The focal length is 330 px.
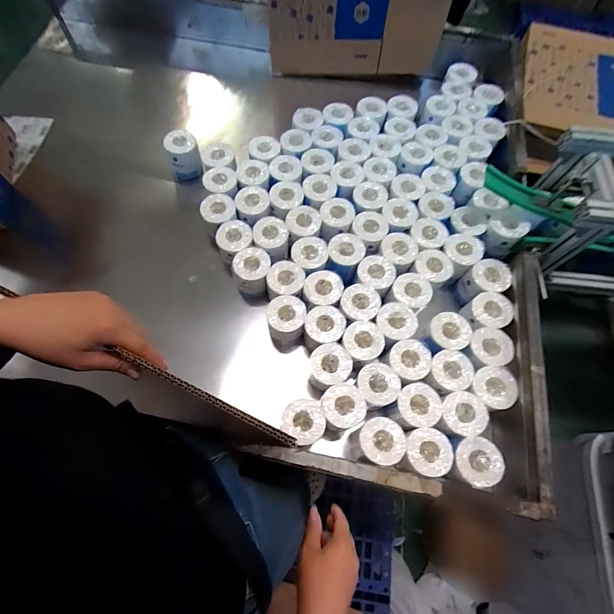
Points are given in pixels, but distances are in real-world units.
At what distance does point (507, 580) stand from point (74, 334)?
57.60 inches

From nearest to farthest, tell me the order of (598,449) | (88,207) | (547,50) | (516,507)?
(516,507) < (598,449) < (88,207) < (547,50)

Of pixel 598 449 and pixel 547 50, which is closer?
pixel 598 449

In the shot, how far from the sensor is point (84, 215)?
1.181 m

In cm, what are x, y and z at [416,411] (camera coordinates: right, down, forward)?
(24.2, 23.5, 75.2)

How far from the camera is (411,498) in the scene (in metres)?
1.392

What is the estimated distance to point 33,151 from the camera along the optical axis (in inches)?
44.54

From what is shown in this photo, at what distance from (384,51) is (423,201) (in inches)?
29.29

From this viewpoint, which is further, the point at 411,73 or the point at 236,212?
the point at 411,73

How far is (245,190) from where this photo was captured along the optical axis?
97.7cm

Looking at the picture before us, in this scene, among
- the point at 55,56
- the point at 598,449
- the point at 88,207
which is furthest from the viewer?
the point at 55,56

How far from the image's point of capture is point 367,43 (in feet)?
4.302

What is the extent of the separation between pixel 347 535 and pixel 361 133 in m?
1.096

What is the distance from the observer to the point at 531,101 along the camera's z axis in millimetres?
1212

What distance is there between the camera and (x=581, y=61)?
4.295 ft

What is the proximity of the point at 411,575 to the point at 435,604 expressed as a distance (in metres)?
0.114

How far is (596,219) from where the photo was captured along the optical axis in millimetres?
798

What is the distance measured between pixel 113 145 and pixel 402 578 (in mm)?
2002

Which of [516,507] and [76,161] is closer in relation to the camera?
[516,507]

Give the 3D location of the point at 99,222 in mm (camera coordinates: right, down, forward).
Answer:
(-755, -302, 1181)

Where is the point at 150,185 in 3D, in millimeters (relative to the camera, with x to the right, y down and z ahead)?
(-548, -417, 1149)

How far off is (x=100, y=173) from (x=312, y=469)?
1.225 meters

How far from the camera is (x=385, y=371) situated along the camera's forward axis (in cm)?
77.5
